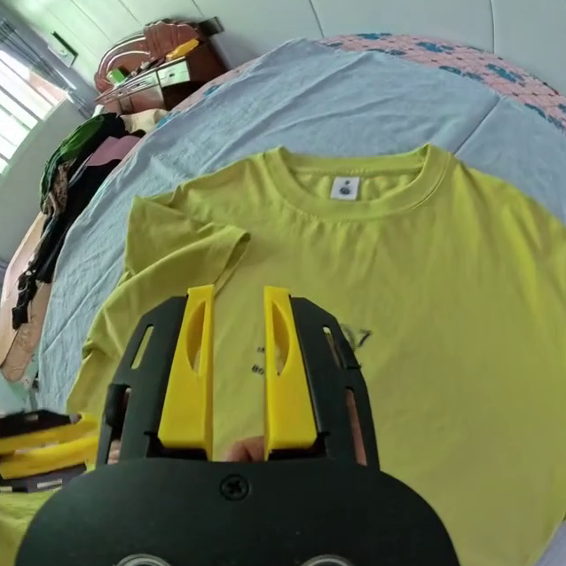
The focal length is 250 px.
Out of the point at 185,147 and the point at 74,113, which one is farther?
the point at 74,113

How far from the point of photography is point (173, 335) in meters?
0.081

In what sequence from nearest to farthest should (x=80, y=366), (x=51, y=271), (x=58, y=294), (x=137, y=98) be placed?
(x=80, y=366)
(x=58, y=294)
(x=51, y=271)
(x=137, y=98)

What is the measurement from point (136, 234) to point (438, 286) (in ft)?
1.296

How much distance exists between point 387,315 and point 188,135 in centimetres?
53.2

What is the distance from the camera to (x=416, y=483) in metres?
0.143

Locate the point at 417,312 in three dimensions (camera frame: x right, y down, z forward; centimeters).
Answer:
(11.9, 2.4, 20.4)

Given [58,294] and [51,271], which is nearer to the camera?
[58,294]

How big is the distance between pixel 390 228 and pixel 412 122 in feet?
0.686

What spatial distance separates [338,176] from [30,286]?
6.064 ft

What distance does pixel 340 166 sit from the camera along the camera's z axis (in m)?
0.300

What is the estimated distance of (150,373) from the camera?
2.64 inches

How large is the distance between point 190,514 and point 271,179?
34.2 centimetres

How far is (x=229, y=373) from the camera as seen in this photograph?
8.98 inches

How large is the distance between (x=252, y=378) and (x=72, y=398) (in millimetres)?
322

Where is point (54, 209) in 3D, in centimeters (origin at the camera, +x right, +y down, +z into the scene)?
(-140.0, -50.0, 109.1)

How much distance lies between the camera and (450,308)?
196 millimetres

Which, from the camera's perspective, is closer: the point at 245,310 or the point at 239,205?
the point at 245,310

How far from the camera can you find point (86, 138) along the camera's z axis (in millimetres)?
972

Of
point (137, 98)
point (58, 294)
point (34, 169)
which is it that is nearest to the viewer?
point (58, 294)

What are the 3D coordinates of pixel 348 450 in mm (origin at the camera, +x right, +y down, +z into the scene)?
(19, 44, 57)

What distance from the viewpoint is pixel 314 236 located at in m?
0.267

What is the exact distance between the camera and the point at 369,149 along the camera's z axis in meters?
0.302
